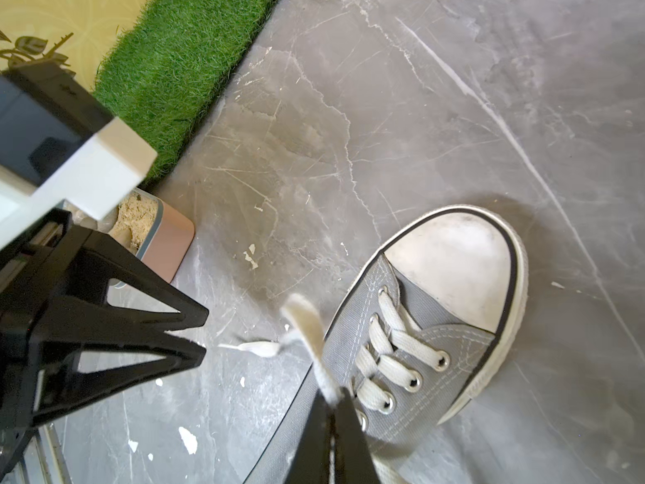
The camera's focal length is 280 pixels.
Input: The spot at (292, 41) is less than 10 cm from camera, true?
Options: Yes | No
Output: No
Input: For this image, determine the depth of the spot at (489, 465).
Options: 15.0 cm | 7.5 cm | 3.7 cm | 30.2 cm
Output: 15.0 cm
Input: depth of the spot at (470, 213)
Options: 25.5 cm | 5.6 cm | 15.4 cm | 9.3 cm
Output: 15.4 cm
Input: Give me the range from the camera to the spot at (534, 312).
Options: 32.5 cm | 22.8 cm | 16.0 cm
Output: 16.0 cm
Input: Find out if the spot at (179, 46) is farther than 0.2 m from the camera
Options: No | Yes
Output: Yes
